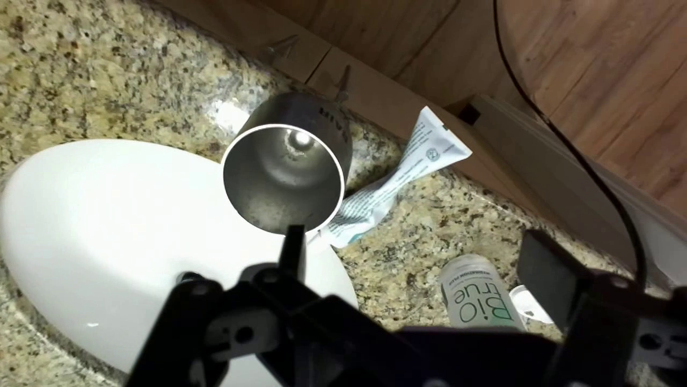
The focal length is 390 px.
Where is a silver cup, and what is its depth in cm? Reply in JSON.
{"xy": [290, 152], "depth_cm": 36.2}
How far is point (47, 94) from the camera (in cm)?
35.3
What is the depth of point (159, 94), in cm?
35.1
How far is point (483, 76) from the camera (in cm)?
114.7
